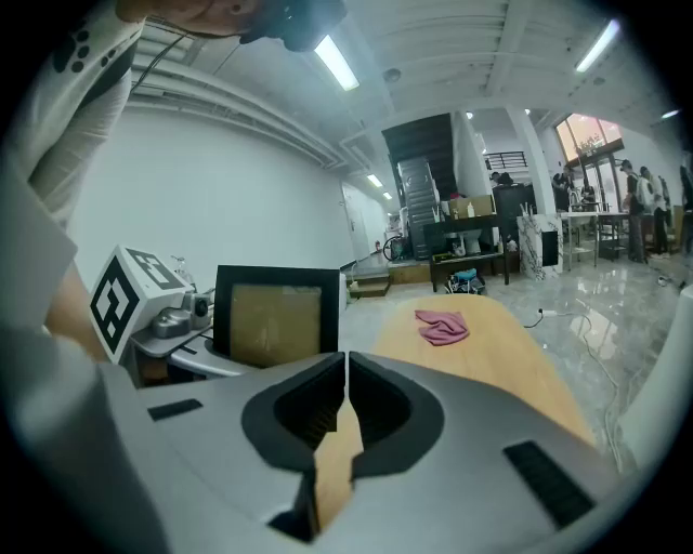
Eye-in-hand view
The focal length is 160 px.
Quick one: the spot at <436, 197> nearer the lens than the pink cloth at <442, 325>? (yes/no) No.
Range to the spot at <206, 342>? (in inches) 4.3 in.
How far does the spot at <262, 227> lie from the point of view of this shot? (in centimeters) 168.9 cm.
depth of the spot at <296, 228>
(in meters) 2.187 m.
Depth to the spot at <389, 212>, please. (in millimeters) 6280 mm.
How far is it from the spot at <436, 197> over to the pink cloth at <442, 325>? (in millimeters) 2496 mm.
